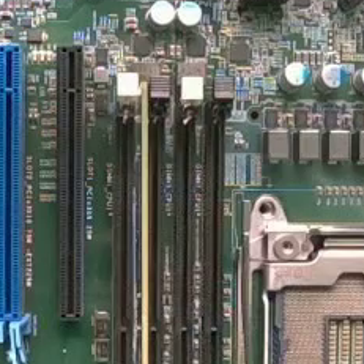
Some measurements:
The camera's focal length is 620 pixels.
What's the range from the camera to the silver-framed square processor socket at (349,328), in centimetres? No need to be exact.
22 centimetres
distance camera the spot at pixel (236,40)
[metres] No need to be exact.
0.22 metres
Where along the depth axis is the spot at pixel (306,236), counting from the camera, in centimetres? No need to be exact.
22 centimetres
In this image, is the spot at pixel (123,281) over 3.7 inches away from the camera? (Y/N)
Y
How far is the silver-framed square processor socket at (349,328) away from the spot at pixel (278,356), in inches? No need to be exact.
1 inch
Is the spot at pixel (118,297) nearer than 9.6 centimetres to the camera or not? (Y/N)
N
